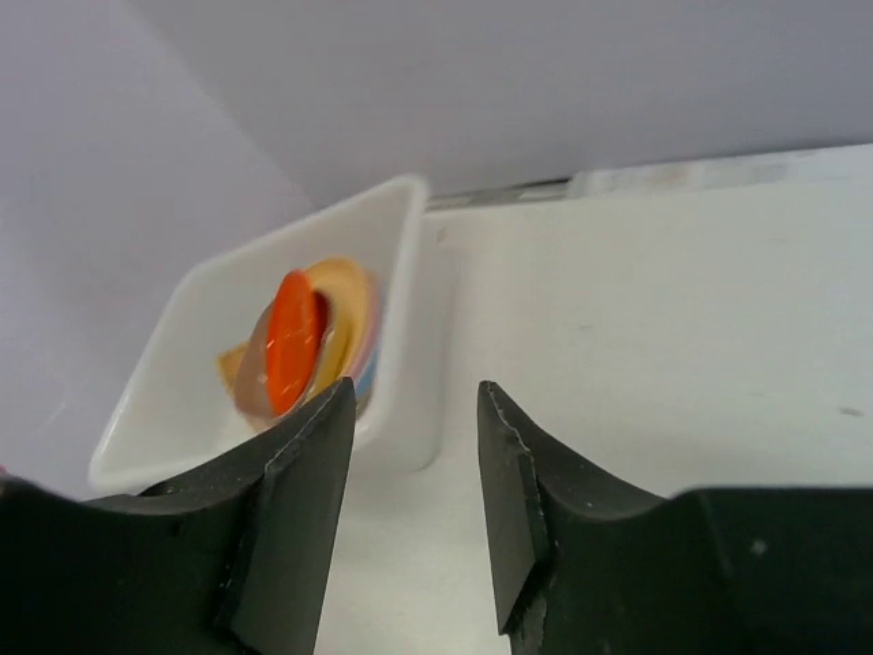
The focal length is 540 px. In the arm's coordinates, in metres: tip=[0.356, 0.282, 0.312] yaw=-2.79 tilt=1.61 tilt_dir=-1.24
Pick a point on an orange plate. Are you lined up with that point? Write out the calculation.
Orange plate: at (292, 340)
Spot straight below the gripper: (656, 624)
Error right in the picture ≈ -0.268 m
Error up in the picture ≈ 0.269 m
Picture right, in the arm's axes = (cos(yaw), sin(yaw)) = (cos(-2.79), sin(-2.79)) = (-0.939, -0.344)
Picture up, in the arm's axes = (-sin(yaw), cos(yaw)) = (0.344, -0.939)
Move = error right * picture right + error up * picture up = -0.268 * (-0.939, -0.344) + 0.269 * (0.344, -0.939) = (0.344, -0.160) m
Goal = tip + move = (0.356, 0.282) + (0.344, -0.160) = (0.700, 0.122) m
Length of the move = sqrt(0.344^2 + (-0.160)^2) = 0.379 m
Lined up (within 0.02 m)? 0.379 >= 0.02, so no
